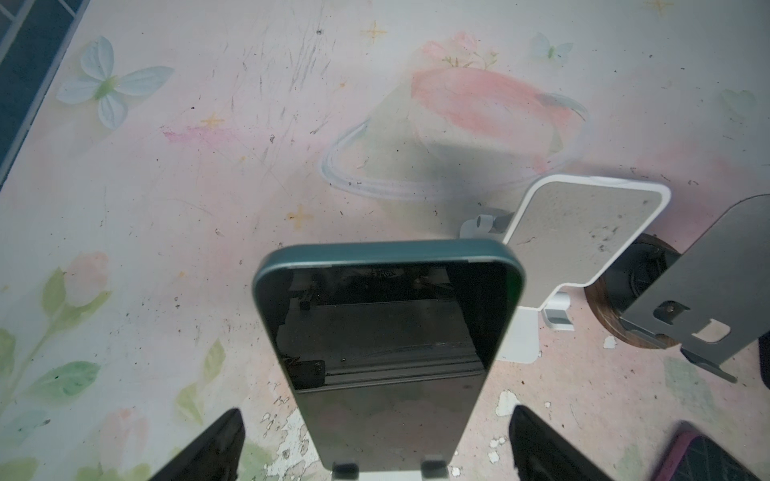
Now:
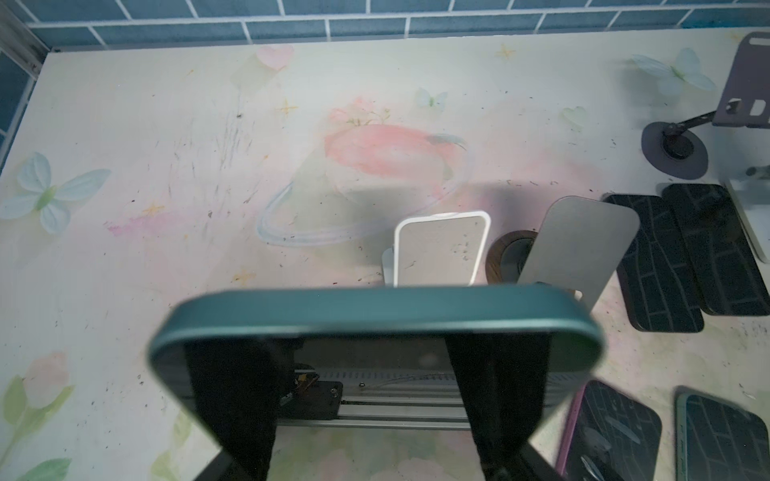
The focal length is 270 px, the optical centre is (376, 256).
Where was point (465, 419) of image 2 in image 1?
on the gripper
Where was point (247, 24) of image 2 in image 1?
out of view
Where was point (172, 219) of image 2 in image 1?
[231, 136]
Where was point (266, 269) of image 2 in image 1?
[325, 213]
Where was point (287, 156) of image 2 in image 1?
[366, 88]
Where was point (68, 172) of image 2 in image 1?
[131, 64]
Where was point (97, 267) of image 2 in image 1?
[148, 172]
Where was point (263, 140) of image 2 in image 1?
[341, 64]
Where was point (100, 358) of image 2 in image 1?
[140, 269]
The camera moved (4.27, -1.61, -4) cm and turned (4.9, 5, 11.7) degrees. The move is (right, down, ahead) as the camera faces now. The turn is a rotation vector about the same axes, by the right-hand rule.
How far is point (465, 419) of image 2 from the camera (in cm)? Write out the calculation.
Match in image 1: it moves with the camera, so can't triangulate
Estimated depth ≈ 7.7 cm
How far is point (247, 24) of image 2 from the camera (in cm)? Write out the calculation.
Match in image 1: out of view, so can't triangulate
Estimated depth ≈ 39.5 cm
